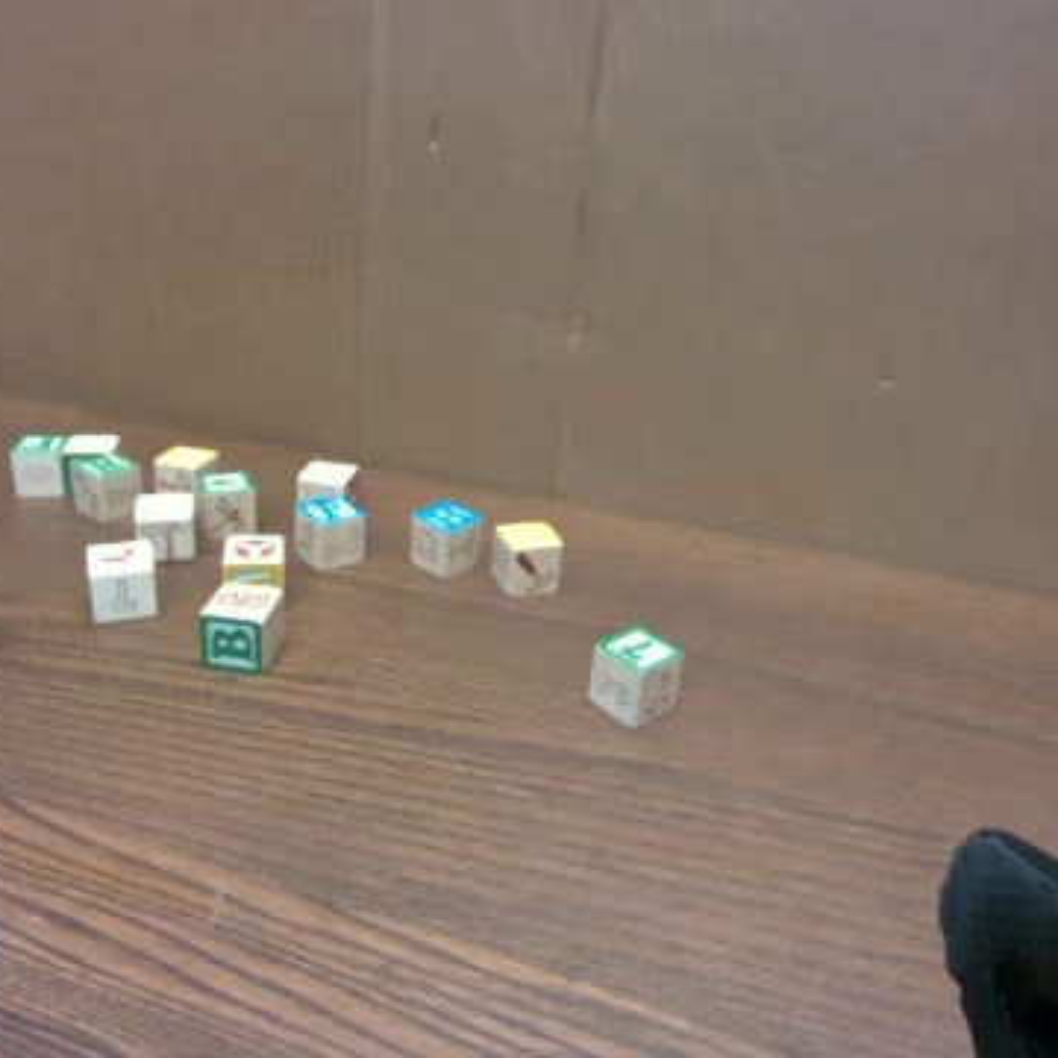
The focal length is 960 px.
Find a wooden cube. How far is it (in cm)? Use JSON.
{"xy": [245, 615], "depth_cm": 43.4}
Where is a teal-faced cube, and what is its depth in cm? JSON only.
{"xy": [448, 527], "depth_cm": 53.0}
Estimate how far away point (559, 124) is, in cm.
56.6
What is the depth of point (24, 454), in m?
0.592
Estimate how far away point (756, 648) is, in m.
0.497
